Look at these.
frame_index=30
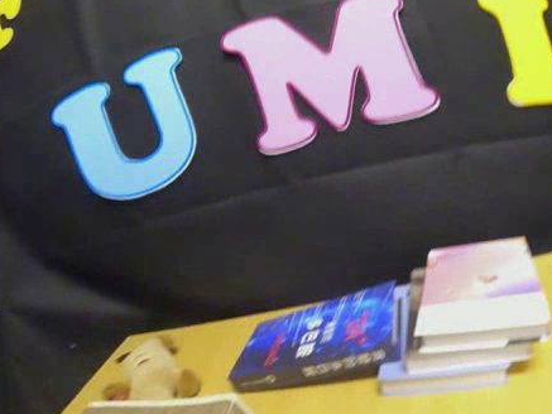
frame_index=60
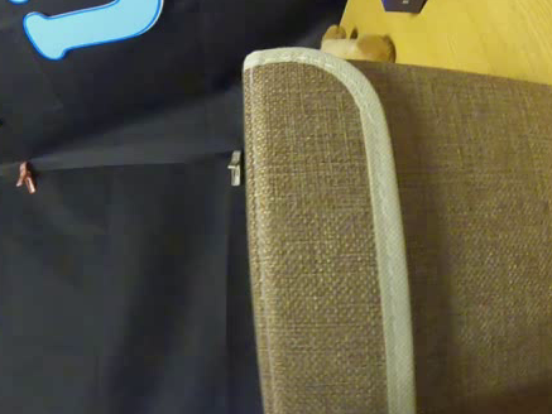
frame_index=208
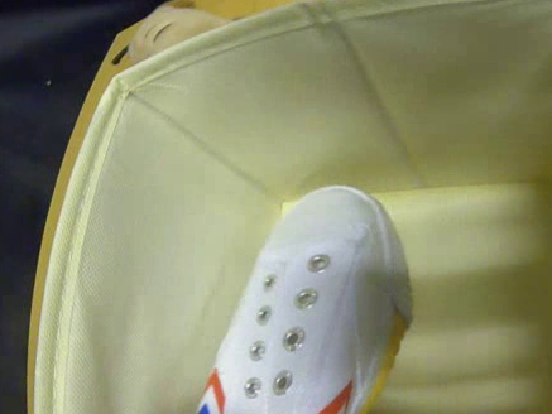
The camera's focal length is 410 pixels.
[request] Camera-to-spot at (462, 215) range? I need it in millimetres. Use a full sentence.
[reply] The range from the camera to the spot at (462, 215) is 235 mm.
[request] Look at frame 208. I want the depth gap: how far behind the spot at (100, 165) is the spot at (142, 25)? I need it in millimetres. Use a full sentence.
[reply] The depth gap between the spot at (100, 165) and the farther spot at (142, 25) is 308 mm.
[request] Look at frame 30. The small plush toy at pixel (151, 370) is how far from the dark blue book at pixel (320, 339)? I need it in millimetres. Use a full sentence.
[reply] The actual distance between the dark blue book at pixel (320, 339) and the small plush toy at pixel (151, 370) is close to 308 mm.
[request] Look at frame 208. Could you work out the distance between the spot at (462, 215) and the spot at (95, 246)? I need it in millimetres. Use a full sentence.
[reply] The distance of the spot at (462, 215) from the spot at (95, 246) is about 203 mm.
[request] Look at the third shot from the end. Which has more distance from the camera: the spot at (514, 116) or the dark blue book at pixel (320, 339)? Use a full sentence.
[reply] Given the dark blue book at pixel (320, 339) and the spot at (514, 116), the farther one from the lens is the spot at (514, 116).
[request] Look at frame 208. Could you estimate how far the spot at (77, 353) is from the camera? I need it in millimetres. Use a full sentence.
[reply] The spot at (77, 353) has a depth from the camera of 133 mm.
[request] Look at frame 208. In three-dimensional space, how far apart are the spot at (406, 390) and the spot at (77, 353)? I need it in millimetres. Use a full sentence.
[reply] The distance separating the spot at (406, 390) and the spot at (77, 353) is roughly 177 mm.
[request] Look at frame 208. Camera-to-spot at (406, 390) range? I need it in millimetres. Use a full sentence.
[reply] The camera sees the spot at (406, 390) at a depth of 206 mm.
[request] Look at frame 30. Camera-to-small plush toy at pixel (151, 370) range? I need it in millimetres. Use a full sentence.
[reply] The small plush toy at pixel (151, 370) lies at roughly 638 mm from the camera.
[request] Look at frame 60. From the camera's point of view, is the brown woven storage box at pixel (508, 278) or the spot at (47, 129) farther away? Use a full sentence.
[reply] Comparing how far the spot at (47, 129) and the brown woven storage box at pixel (508, 278) are from the camera, the farther is the spot at (47, 129).
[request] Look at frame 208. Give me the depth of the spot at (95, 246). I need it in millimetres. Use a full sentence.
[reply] From where the picture was taken, the spot at (95, 246) is about 151 mm away.
